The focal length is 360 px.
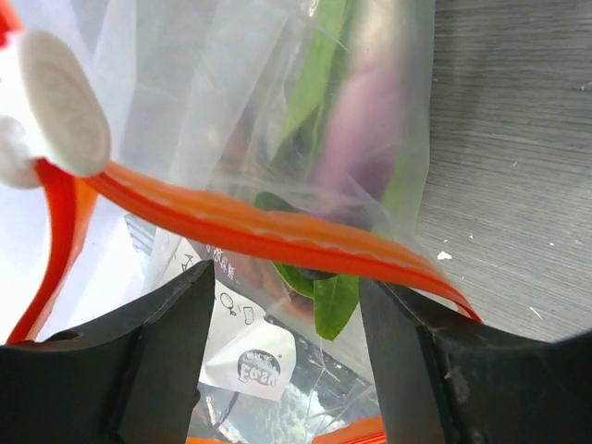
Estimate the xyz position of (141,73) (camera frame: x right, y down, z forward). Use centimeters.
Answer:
(-19.1, -19.5, 46.0)

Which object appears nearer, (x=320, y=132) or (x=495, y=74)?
(x=495, y=74)

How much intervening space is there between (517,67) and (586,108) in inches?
1.48

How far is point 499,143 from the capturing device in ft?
0.671

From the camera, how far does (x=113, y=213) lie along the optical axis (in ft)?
2.425

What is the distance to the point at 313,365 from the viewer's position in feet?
1.501

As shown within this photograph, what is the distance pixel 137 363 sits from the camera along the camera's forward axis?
7.6cm

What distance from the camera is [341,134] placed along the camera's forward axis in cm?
26.4

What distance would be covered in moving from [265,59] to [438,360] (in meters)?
0.285

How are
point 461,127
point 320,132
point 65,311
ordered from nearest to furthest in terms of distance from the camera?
point 461,127 < point 320,132 < point 65,311

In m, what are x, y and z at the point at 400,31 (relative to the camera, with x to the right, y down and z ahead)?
(0.065, -0.115, 0.213)

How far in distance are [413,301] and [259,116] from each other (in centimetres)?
26.8

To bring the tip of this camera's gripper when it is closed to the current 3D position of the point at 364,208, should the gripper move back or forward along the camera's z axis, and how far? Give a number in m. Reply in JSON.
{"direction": "forward", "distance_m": 0.130}

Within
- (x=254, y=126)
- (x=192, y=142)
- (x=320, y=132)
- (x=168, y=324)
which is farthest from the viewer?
(x=192, y=142)

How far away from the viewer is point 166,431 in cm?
9.3

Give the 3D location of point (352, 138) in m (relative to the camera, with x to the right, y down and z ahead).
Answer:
(0.044, -0.063, 0.260)

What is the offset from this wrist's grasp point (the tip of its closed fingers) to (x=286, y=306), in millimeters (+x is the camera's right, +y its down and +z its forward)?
(-4, 79, 290)

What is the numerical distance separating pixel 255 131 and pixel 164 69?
0.167 metres

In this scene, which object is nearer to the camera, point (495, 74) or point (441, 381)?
point (441, 381)

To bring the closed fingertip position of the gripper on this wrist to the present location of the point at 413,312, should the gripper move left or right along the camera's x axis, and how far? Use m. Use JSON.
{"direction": "right", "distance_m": 0.033}

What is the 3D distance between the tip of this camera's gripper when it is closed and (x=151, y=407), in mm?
76

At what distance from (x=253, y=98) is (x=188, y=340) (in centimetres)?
26.4

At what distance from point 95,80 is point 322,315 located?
520 mm

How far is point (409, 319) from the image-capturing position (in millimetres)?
87

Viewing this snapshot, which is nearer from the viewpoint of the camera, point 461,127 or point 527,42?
point 527,42

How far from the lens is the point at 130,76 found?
0.479 m

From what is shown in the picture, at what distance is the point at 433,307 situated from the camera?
0.094 m
